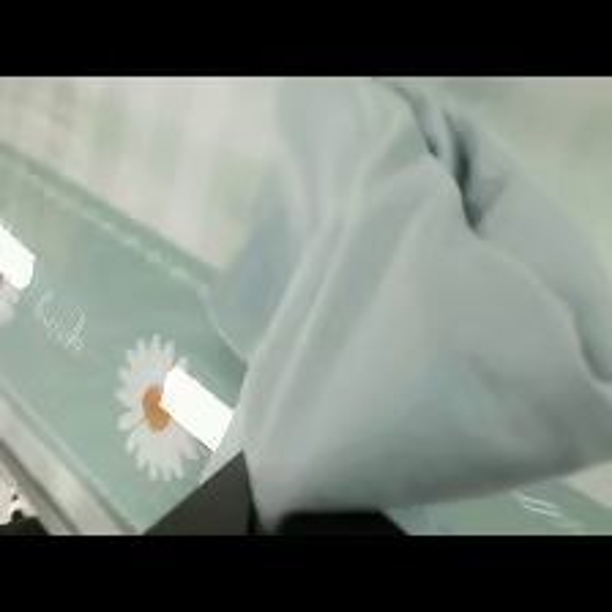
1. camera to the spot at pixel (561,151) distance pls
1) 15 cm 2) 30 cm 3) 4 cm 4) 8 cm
2
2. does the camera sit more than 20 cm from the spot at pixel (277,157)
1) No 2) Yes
2
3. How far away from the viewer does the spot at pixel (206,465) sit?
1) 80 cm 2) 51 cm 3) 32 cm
2
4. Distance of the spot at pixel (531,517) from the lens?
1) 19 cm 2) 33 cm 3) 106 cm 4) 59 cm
2
